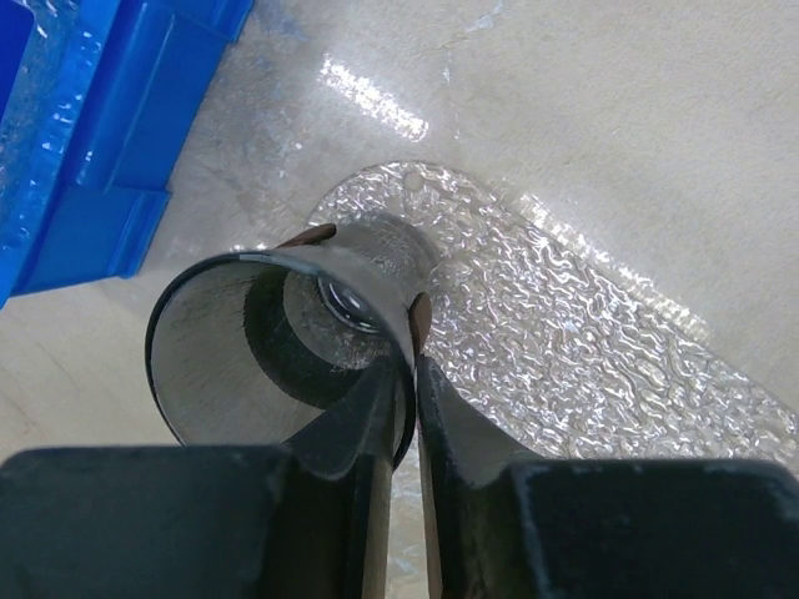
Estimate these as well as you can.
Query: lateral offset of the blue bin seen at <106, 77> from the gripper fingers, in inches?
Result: 4.2 inches left, roughly.
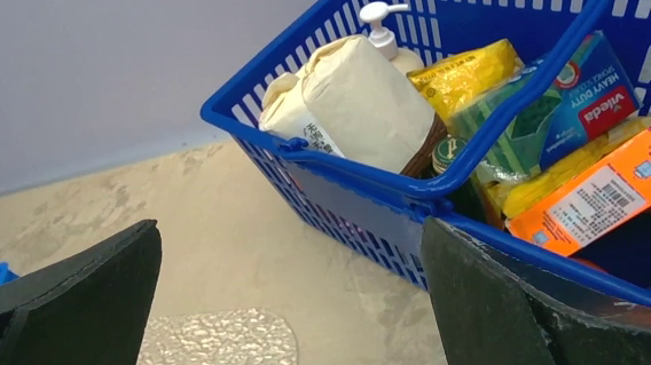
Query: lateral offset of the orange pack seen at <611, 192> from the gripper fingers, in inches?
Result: 8.4 inches right, roughly.
